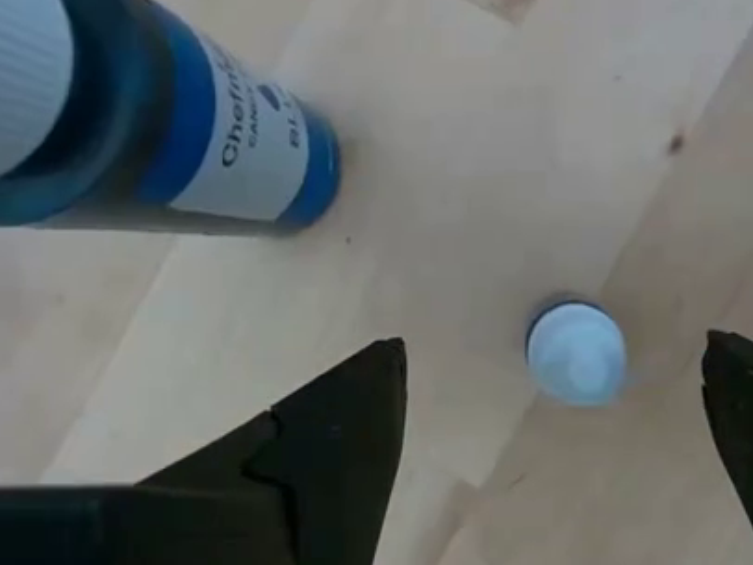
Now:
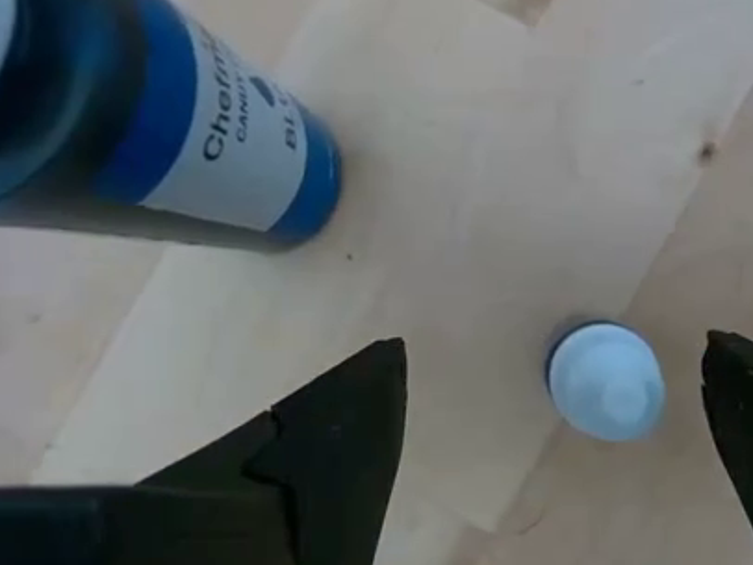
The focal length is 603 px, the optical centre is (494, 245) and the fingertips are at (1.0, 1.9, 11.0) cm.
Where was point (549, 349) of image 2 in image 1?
[528, 326]
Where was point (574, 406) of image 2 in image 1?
[544, 376]
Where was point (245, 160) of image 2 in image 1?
[256, 162]
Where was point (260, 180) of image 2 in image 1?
[269, 179]
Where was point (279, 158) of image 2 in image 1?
[284, 157]
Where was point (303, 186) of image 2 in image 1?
[306, 179]
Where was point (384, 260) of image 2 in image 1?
[380, 242]
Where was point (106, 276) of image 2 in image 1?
[123, 263]
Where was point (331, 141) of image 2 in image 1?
[329, 134]
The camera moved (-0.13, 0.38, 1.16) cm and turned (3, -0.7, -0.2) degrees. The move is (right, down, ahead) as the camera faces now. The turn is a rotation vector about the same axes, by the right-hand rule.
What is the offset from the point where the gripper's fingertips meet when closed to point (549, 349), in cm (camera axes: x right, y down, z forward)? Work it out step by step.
Same point in image 1: (528, 326)
Lens distortion: small, but there's too little parallax to triangulate reliably
Depth: about 12.7 cm
Right of the camera = (x - centre x) * depth / focal length = (549 - 494) * 12.7 / 603 = 1.2 cm
Down from the camera = (y - centre y) * depth / focal length = (349 - 245) * 12.7 / 603 = 2.2 cm
From the fingertips = (right, down, depth) - fingertips = (1.2, 2.2, 12.7) - (1.0, 1.9, 11.0) = (0.2, 0.3, 1.7) cm
If I closed now, would that point be between the fingertips? no
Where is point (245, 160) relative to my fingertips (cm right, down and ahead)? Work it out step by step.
Same point in image 1: (256, 162)
Lens distortion: small
Corrected for the turn = (256, 162) rotated by (-3, 0.7, 0.2) degrees = (266, 193)
Shift in y = 193 - 160 = 33 px
Pixels from centre = 193 - 245 = -52 px
Depth = (focal length * move down - pixels from centre * move ahead) / shift = (603 * 0.38 - (-52) * 1.16) / 33 = (229.14 - (-60.32)) / 33 = 289.46 / 33 = 8.8 cm
Right of the camera = (x - centre x) * depth / focal length = (245 - 494) * 8.8 / 603 = -3.6 cm
Down from the camera = (y - centre y) * depth / focal length = (160 - 245) * 8.8 / 603 = -1.2 cm
From the fingertips = (right, down, depth) - fingertips = (-3.6, -1.2, 8.8) - (1.0, 1.9, 11.0) = (-4.6, -3.1, -2.2) cm
If I closed now, would that point be between the fingertips? no
